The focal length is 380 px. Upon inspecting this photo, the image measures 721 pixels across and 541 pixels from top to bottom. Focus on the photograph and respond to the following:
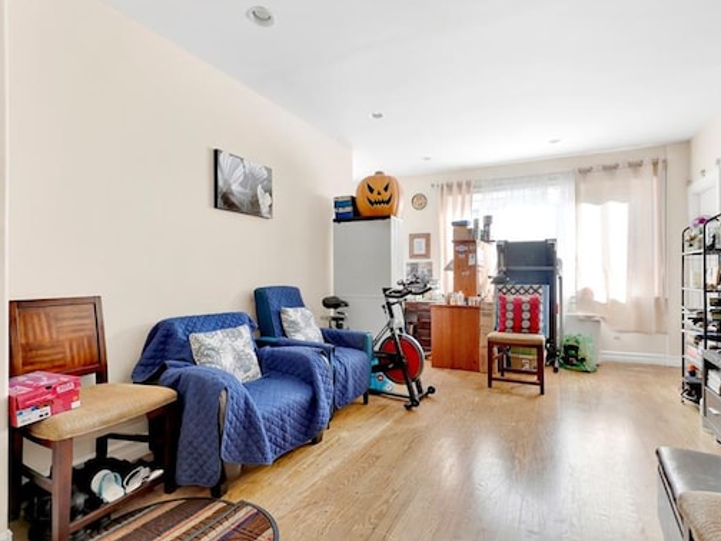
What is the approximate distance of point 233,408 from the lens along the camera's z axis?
1.95 meters

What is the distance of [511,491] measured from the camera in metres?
1.87

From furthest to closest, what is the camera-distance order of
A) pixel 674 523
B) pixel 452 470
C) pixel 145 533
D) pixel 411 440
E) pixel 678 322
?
pixel 678 322, pixel 411 440, pixel 452 470, pixel 145 533, pixel 674 523

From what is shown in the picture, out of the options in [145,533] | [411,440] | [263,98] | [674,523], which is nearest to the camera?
[674,523]

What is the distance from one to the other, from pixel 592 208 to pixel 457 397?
3.12 m

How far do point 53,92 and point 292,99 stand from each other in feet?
5.78

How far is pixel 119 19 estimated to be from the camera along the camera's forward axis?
7.64 feet

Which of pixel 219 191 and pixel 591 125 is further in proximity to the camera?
pixel 591 125

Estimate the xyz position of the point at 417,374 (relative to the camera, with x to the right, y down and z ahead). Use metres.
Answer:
(0.50, 0.90, 3.29)

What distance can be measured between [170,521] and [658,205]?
5.43 m

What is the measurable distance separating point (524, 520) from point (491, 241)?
3.71m

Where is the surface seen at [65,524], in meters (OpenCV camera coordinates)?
(-1.14, 0.99, 1.56)

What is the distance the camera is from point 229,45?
261 centimetres

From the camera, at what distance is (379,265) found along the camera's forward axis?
3.90 metres

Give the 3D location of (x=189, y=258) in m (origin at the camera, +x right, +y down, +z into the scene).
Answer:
(-1.16, -0.08, 2.72)

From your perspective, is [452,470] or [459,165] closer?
[452,470]

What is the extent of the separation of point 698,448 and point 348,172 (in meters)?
4.05

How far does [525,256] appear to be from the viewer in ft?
15.3

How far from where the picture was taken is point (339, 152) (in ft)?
14.8

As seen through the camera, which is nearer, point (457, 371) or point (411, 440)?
point (411, 440)

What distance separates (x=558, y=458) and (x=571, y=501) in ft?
1.54

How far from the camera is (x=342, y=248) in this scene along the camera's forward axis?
163 inches

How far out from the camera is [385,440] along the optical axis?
8.35 feet
